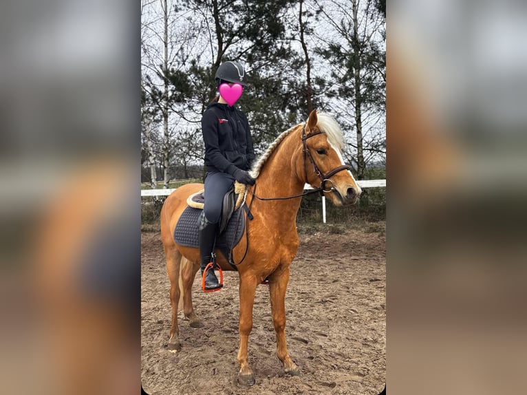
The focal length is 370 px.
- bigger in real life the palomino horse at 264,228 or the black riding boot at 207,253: the palomino horse
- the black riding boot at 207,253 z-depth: 2.4 meters
